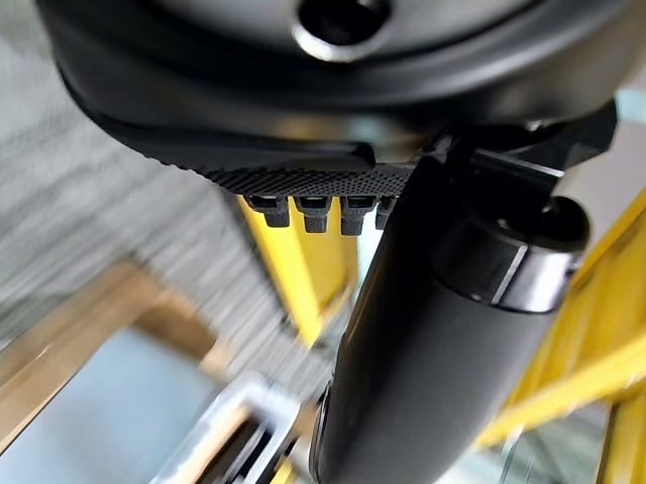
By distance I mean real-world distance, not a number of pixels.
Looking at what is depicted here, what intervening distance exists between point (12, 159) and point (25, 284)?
0.768ft

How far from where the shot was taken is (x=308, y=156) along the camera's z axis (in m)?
0.057

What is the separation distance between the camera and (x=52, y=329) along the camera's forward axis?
1.915ft

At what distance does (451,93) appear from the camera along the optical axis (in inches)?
1.67

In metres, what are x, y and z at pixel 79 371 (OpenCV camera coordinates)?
(-0.450, 0.196, 0.526)

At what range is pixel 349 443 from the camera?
0.073 m

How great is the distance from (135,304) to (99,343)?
89 mm

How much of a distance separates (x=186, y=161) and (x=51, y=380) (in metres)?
0.698

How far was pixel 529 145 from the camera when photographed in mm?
50

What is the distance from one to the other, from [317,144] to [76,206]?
746 mm

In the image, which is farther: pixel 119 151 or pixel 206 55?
pixel 119 151

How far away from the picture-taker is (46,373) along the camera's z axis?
0.532m

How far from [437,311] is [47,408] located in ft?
2.329

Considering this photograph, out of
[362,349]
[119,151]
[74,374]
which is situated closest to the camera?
[362,349]

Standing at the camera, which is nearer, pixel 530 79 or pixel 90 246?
pixel 530 79

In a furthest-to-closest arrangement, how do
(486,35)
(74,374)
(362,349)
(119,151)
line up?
(119,151), (74,374), (362,349), (486,35)

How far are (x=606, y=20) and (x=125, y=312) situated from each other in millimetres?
735

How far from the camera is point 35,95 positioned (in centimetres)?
48.2

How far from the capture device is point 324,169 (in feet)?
0.206

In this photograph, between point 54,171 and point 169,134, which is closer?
point 169,134

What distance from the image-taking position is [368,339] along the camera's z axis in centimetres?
6.2

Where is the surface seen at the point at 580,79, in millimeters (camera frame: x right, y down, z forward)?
(32, -24, 40)

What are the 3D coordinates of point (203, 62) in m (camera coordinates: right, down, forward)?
(-0.018, -0.027, 0.041)
